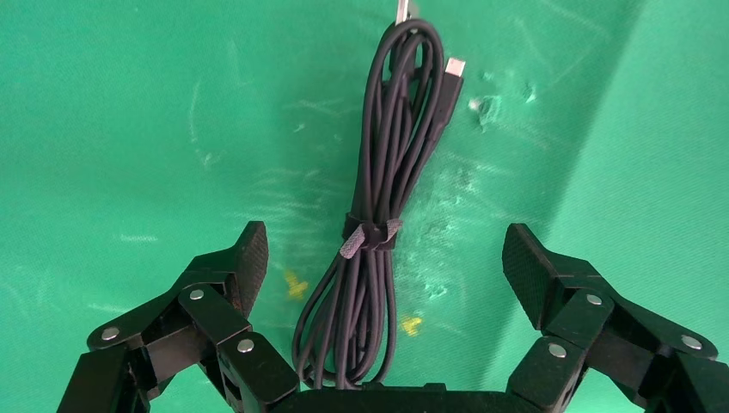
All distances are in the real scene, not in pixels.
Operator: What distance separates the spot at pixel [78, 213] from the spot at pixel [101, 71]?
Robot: 2.9 inches
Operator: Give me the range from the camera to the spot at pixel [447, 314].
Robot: 8.0 inches
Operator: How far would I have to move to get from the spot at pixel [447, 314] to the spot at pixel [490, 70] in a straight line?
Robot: 5.0 inches
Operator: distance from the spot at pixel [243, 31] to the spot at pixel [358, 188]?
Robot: 3.7 inches
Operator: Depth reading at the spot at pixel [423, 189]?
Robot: 7.5 inches
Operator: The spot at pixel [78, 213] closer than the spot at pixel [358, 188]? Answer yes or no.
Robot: no
